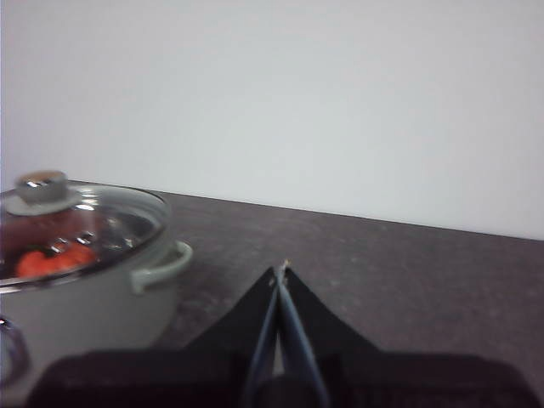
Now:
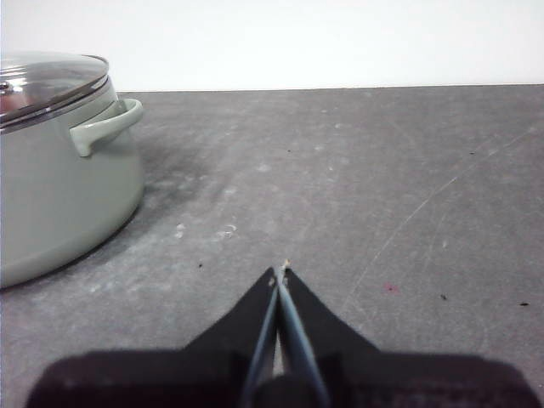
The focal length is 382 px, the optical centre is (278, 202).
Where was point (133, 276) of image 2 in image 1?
hidden
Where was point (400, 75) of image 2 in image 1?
[414, 213]
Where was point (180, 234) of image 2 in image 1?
hidden
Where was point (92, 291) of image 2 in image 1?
out of view
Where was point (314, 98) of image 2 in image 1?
[334, 224]
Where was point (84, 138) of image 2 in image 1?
[142, 282]
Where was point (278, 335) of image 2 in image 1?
on the gripper
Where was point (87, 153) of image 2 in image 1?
[141, 293]
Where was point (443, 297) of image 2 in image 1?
out of view
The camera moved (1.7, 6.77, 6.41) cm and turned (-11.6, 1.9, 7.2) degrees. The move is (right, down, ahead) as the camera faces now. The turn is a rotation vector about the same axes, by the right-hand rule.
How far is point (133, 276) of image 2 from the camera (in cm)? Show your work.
In image 1: hidden, so can't triangulate
Depth ≈ 32.8 cm
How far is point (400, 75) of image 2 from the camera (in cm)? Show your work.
In image 1: (414, 213)
Lens distortion: small
Without the rotation = (414, 213) rotated by (11.6, -1.9, -7.2) degrees = (398, 119)
Parallax in y = 119 − 75 = 44 px
Pixels from centre = 119 − 202 = -83 px
Depth = (focal length × move down − pixels from centre × move ahead) / parallax = (382 × 6.77 − (-83) × 6.41) / 44 = (2586.14 − (-532.03)) / 44 = 3118.17 / 44 = 70.9 cm
